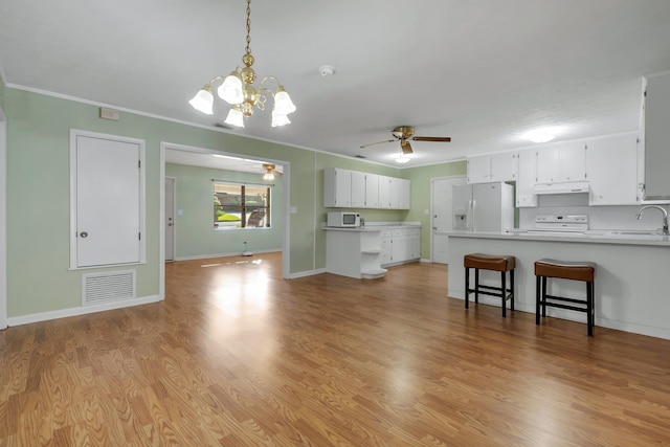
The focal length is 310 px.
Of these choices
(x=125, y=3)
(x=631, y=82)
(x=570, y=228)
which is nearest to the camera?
(x=125, y=3)

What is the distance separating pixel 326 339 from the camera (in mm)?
2947

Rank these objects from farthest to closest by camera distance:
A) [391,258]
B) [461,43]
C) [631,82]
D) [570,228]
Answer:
[391,258] > [570,228] > [631,82] > [461,43]

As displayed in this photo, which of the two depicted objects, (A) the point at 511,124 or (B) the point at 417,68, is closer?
(B) the point at 417,68

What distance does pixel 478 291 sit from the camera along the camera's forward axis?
3910 millimetres

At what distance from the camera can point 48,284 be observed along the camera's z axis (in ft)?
11.6

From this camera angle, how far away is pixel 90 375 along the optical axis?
2283 millimetres

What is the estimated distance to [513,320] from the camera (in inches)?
137

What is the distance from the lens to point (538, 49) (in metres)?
2.57

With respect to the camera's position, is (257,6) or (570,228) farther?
(570,228)

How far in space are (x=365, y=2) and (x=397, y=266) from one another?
235 inches

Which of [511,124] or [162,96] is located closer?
[162,96]

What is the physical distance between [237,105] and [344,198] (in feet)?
15.0

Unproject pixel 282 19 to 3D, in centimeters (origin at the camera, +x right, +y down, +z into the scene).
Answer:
(-36, -141, 217)

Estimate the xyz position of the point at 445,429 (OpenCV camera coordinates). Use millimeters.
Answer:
(598, 1117, 1702)

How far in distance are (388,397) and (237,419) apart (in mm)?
927

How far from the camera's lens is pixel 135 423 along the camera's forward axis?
5.75 feet

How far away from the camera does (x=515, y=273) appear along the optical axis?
3.91m

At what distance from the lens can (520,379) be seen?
222cm

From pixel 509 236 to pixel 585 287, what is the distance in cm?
92

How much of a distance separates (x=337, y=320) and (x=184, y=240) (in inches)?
241

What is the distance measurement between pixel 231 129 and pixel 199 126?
18.7 inches

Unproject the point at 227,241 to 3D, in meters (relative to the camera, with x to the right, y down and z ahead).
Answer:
(-3.06, 0.51, 8.97)
